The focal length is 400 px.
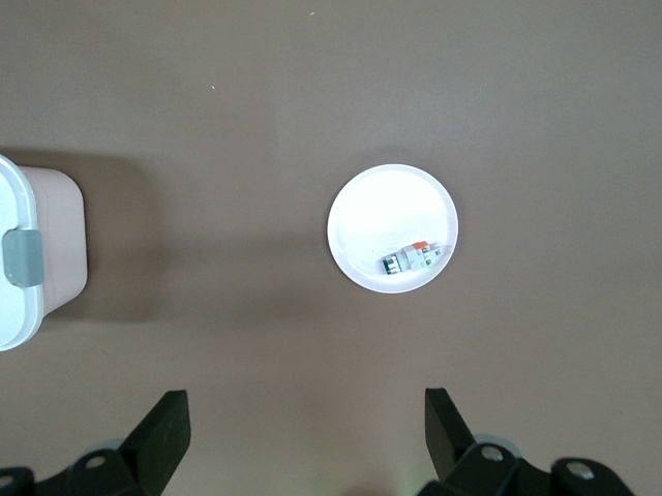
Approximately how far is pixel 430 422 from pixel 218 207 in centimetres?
50.3

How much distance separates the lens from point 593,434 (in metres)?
0.64

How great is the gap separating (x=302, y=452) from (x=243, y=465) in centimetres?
10.3

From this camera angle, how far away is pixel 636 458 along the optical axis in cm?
64.6

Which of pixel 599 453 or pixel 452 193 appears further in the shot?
pixel 599 453

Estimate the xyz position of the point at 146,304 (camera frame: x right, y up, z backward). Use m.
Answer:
(-0.290, -0.085, -0.617)

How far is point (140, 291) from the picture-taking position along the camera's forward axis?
2.014ft

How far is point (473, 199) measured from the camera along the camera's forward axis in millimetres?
577

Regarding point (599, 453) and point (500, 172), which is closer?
point (500, 172)

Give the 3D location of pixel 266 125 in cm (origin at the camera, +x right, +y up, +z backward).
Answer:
(-9.5, 17.6, -56.5)

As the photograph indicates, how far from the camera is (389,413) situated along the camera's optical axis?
2.104 feet

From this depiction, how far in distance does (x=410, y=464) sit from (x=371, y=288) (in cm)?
31.5

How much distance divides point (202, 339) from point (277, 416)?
17.6 cm

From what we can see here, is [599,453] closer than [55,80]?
No

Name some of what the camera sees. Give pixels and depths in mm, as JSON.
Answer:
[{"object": "box", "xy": [30, 249], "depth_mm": 441}]

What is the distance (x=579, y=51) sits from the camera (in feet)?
1.76

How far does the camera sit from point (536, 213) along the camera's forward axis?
578mm

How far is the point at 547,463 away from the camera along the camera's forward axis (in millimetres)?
652
